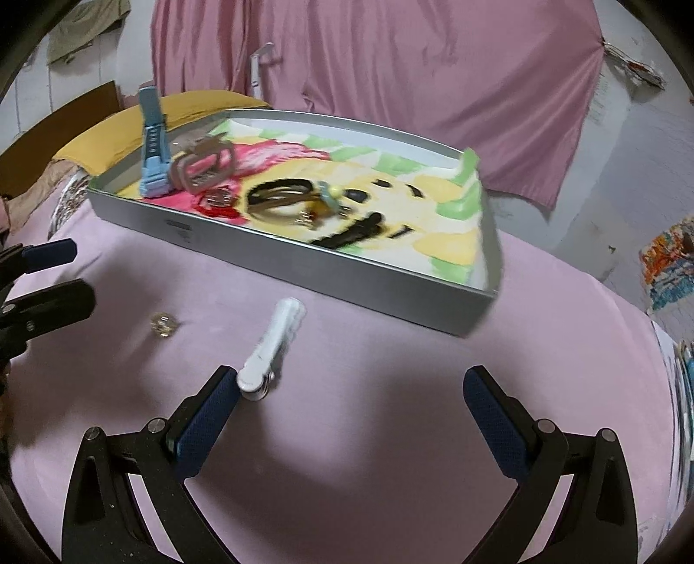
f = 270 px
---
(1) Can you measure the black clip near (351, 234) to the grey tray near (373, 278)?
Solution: 5.5 cm
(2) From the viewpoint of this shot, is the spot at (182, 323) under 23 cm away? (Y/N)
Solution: Y
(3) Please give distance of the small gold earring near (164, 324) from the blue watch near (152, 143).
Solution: 16.8 cm
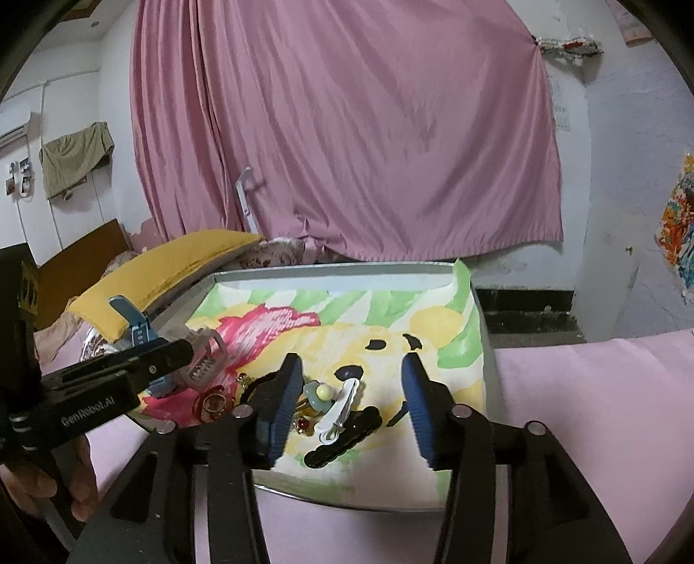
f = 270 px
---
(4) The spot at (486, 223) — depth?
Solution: 104.1 cm
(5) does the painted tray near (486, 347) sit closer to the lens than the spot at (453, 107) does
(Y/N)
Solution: Y
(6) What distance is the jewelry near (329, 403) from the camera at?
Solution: 17.0 cm
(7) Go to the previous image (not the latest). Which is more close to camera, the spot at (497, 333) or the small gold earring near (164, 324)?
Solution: the small gold earring near (164, 324)
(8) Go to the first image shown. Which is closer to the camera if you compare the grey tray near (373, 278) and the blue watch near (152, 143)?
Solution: the grey tray
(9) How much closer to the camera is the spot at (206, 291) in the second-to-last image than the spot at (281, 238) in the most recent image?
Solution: 90.6 cm
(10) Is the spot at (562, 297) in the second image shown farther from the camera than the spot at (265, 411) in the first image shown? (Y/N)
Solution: Y
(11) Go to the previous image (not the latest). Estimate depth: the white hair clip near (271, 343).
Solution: 12.6 cm
